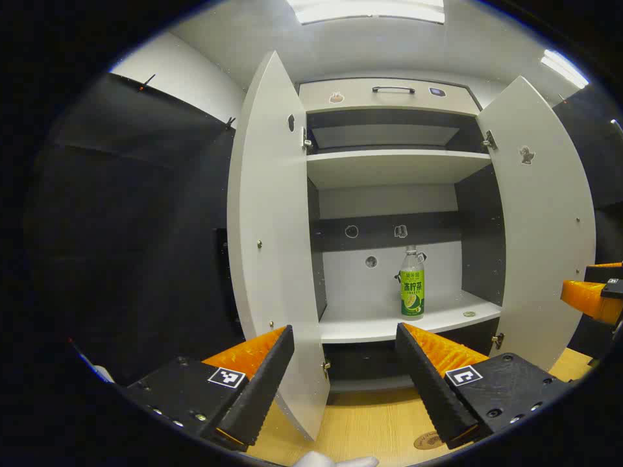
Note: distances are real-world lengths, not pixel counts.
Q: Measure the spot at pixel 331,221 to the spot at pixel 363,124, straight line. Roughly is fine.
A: approximately 35cm
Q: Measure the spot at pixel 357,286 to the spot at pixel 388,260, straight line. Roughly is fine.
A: approximately 14cm
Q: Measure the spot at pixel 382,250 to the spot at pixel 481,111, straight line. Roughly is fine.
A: approximately 57cm
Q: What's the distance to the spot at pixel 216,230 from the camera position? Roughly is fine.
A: approximately 90cm
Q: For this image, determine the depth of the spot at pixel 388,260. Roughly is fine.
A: approximately 64cm
